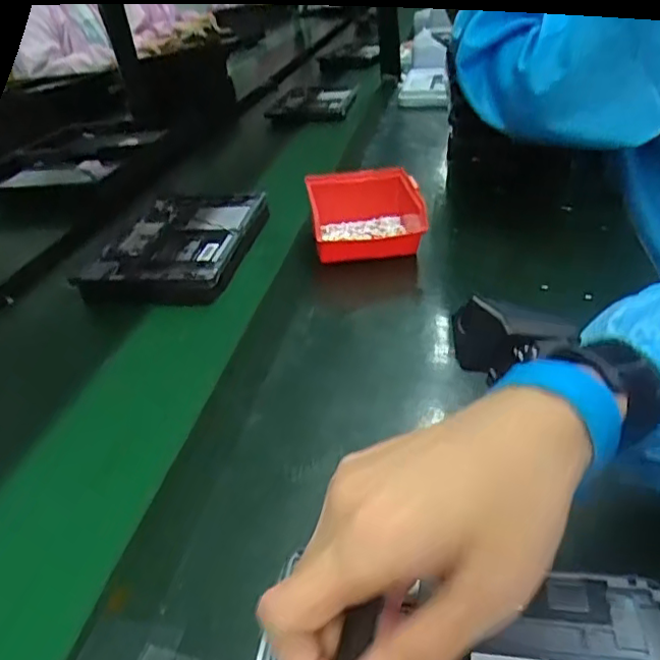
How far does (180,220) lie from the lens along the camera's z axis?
84.5 cm

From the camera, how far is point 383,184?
0.758 m

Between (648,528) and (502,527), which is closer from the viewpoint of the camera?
(502,527)

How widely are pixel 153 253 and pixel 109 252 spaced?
5.7cm

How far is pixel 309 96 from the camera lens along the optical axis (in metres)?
1.836

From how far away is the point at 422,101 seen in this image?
164.0cm

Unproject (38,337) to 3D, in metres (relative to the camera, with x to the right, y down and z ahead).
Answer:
(-0.327, 0.009, 0.687)

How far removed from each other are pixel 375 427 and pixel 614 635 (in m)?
0.231

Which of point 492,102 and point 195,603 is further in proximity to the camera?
point 492,102

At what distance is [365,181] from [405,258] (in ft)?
0.417

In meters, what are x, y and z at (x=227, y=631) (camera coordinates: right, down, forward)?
(-0.054, 0.160, 0.326)

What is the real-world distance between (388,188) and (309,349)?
0.293 meters

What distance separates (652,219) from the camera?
85.9 centimetres

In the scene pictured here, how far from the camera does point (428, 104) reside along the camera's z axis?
1625 millimetres

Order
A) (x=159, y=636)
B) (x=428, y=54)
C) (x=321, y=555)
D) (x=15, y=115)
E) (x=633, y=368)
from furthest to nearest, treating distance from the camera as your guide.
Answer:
(x=428, y=54) → (x=15, y=115) → (x=159, y=636) → (x=633, y=368) → (x=321, y=555)

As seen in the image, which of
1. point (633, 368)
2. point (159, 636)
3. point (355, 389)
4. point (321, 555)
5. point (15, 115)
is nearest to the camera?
point (321, 555)

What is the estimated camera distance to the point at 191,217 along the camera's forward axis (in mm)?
844

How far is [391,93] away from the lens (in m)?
1.708

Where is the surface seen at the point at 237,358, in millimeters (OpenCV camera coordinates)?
(-78, 24, 520)

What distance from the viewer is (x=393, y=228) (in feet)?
2.538

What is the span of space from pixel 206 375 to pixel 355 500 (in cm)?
42.8

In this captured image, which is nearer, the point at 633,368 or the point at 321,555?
the point at 321,555

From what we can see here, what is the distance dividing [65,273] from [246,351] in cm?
31.2
